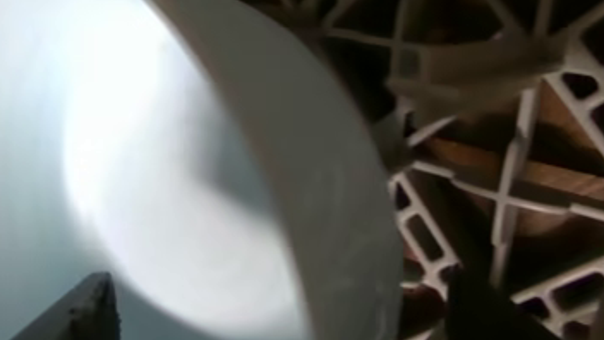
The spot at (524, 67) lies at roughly 125 mm from the camera.
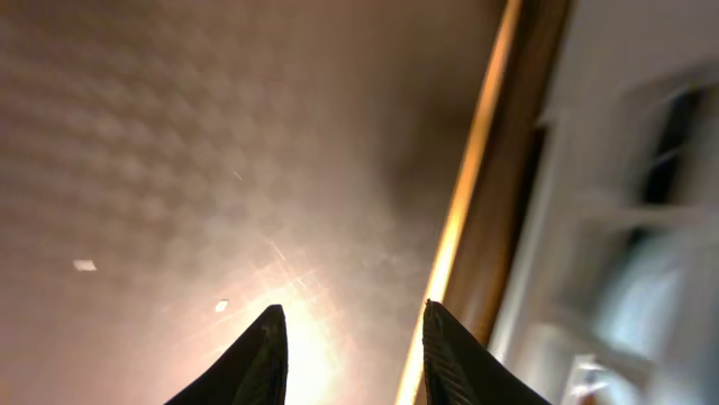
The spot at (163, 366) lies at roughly 196 mm from the camera.
